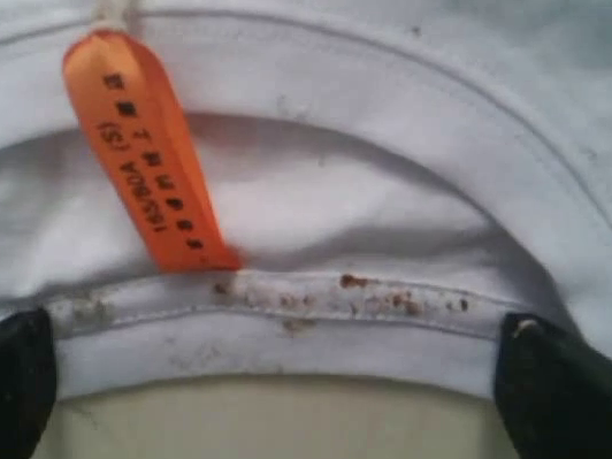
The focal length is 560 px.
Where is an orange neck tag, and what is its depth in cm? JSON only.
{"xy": [150, 171], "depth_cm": 9.3}
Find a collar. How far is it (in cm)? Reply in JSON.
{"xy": [367, 344], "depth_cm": 12.0}
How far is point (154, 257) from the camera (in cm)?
10.4
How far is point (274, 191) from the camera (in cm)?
10.8
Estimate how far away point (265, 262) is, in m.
0.111
